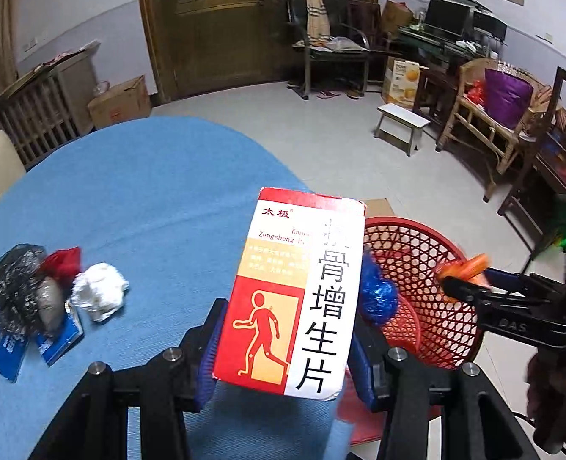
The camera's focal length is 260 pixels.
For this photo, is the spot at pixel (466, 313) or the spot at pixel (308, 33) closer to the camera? The spot at pixel (466, 313)
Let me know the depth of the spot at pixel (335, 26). 1.84m
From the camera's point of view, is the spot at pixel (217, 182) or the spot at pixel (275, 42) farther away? The spot at pixel (275, 42)
